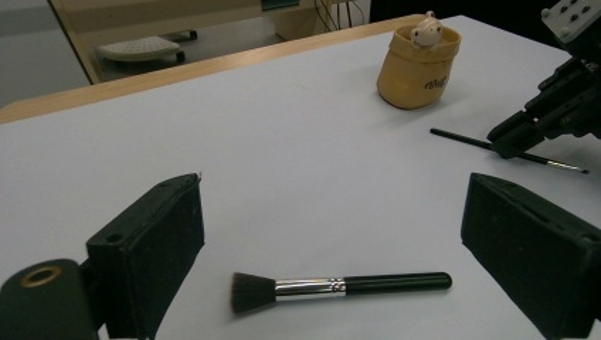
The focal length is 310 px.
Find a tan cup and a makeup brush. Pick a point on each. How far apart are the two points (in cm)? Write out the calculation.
Tan cup: at (416, 67), depth ≈ 33.6 cm
Makeup brush: at (257, 291), depth ≈ 19.6 cm
Difference in the image plane ≈ 24.5 cm
Depth difference = 33.6 - 19.6 = 14.0 cm
Distance = √(difference in the image plane² + depth difference²) = √(24.5² + 14.0²) = 28.2 cm
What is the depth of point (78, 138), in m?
0.324
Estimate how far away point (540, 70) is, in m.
0.458
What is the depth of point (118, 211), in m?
0.254
